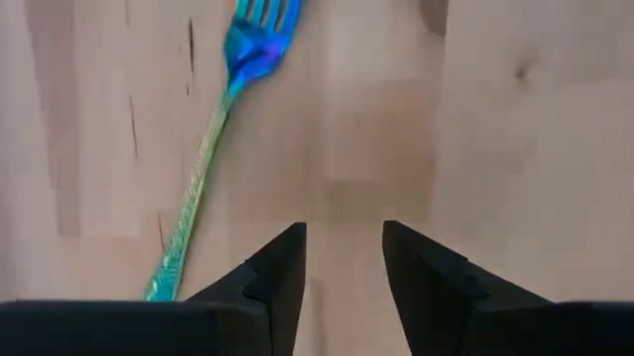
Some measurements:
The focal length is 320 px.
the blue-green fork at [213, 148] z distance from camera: 13.7cm
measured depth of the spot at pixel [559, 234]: 12.6cm
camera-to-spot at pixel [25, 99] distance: 14.6cm
